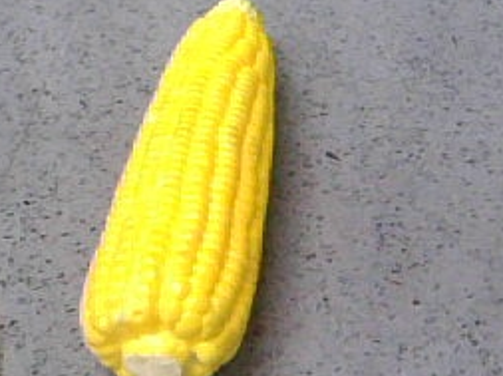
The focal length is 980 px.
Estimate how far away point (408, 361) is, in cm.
31.2
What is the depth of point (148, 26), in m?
0.450
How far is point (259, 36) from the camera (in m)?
0.384
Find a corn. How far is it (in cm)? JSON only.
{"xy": [173, 275], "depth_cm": 28.3}
